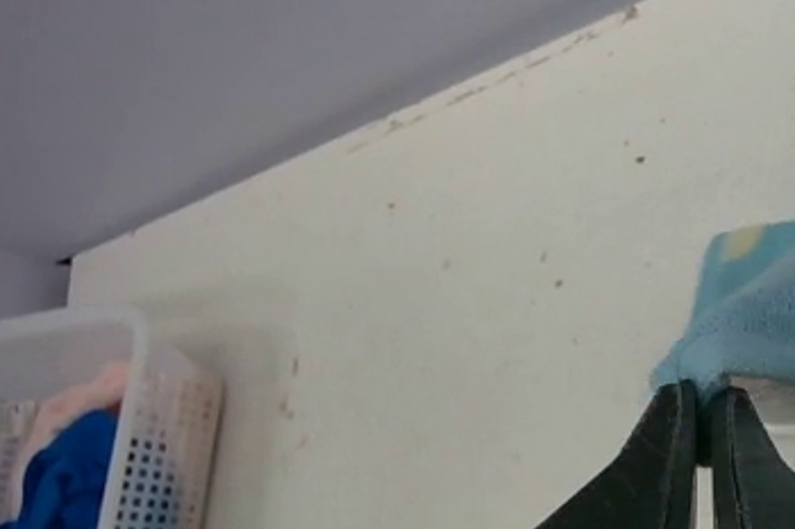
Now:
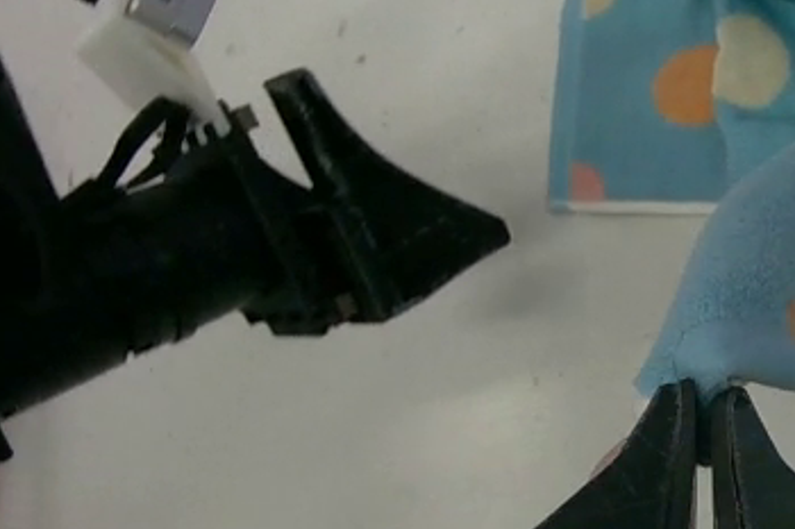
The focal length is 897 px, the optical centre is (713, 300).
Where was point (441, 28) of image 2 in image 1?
[630, 263]
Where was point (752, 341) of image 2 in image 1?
moved
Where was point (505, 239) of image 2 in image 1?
hidden
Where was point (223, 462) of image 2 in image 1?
out of view
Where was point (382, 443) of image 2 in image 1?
out of view
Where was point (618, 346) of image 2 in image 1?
out of view
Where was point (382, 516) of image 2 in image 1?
out of view
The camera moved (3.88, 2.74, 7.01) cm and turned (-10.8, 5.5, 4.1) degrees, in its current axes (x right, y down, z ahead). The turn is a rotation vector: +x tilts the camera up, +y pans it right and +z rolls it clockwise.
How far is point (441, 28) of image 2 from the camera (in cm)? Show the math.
In image 1: (630, 263)
Lens distortion: small
With the camera's turn undone = (630, 263) rotated by (10.8, -5.5, -4.1) degrees = (530, 98)
Disparity in x = 530 − 441 = 89 px
Pixels from centre = 530 − 713 = -183 px
Depth = (focal length × move right − pixels from centre × move ahead) / disparity = (897 × 3.88 − (-183) × 7.01) / 89 = (3480.36 − (-1282.83)) / 89 = 4763.19 / 89 = 53.5 cm
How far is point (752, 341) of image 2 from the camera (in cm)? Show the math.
In image 1: it moved, so can't triangulate
Estimated depth ≈ 15.9 cm
